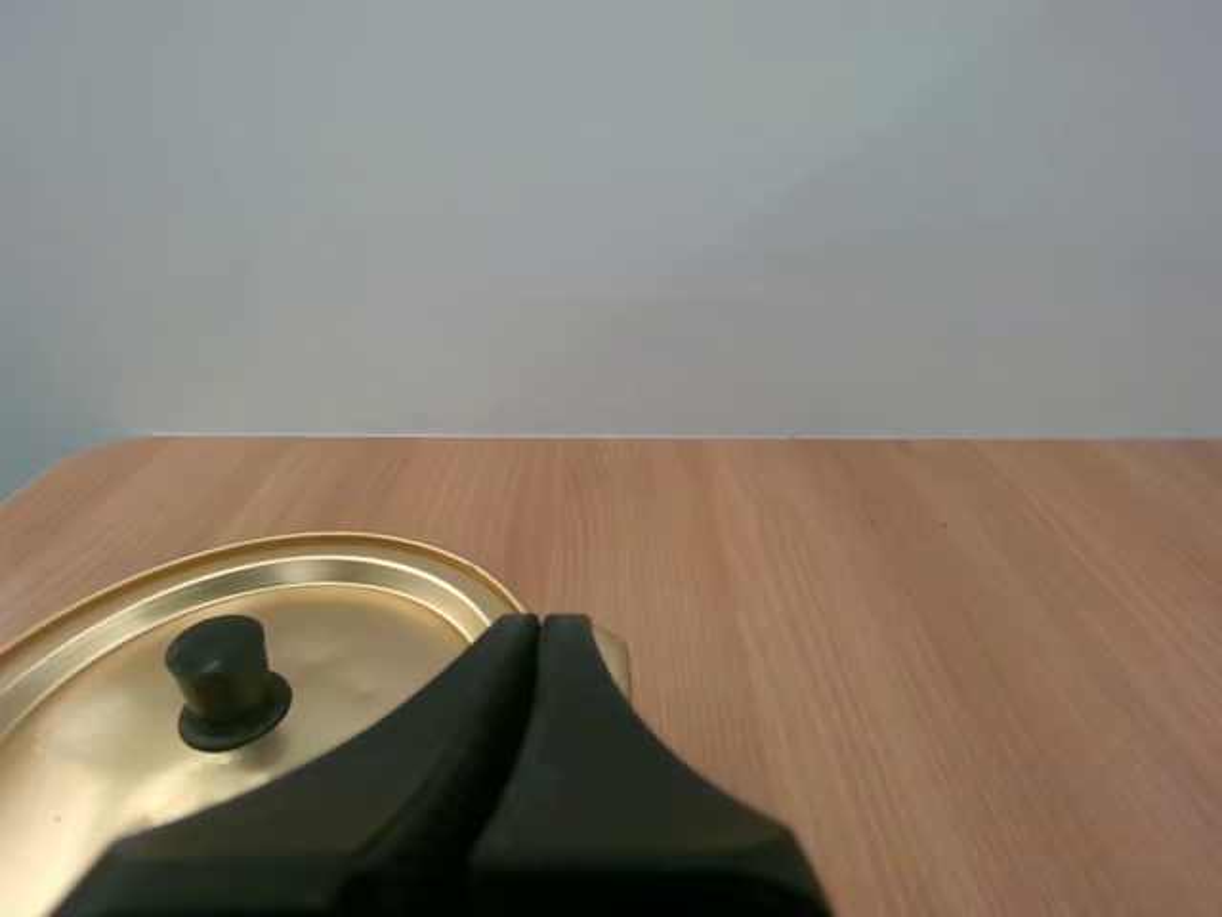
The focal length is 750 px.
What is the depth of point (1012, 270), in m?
0.453
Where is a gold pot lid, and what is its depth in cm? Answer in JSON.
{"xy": [367, 616], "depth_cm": 24.2}
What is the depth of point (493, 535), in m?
0.403
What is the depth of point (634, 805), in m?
0.060
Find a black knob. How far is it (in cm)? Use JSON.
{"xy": [235, 696], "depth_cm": 18.4}
